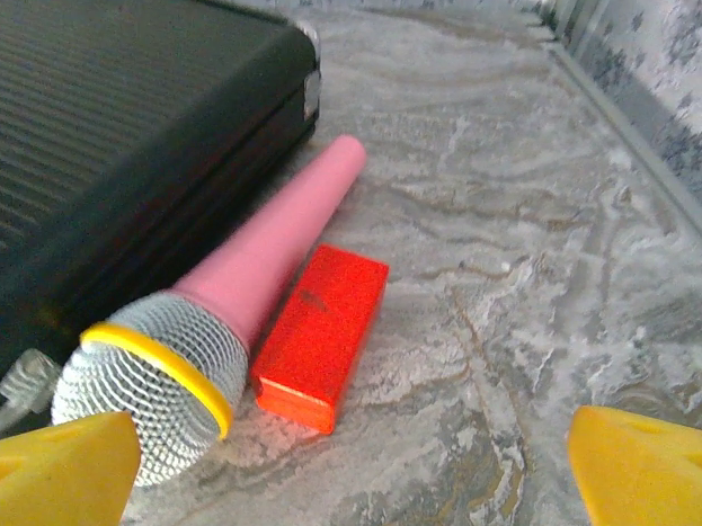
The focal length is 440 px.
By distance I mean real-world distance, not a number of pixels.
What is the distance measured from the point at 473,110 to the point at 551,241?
4.45 inches

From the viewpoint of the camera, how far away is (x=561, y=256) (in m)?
0.216

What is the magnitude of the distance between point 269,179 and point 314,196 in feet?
0.118

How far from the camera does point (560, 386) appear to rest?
174mm

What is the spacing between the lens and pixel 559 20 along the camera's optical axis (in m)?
0.419

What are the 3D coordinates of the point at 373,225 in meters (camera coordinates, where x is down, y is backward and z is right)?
(-0.019, -0.221, 0.011)

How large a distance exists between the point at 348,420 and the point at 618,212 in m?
0.187

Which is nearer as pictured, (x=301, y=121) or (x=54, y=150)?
(x=54, y=150)

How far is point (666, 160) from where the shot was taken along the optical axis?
0.346 metres

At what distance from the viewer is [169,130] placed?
6.07 inches

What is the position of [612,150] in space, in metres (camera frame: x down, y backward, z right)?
(-0.070, -0.273, 0.163)

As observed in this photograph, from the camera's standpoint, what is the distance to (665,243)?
0.744ft

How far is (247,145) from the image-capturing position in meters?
0.184

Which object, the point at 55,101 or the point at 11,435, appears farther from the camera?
the point at 55,101

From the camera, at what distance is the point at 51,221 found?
0.125 metres

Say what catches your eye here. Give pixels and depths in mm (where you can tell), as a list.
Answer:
- metal edge rail (630, 118)
- pink microphone (252, 270): 161 mm
- black case (112, 141): 147 mm
- small red block (323, 332): 149 mm

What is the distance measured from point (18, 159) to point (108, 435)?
4.10 inches

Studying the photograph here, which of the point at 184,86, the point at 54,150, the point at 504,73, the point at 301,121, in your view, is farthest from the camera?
the point at 504,73
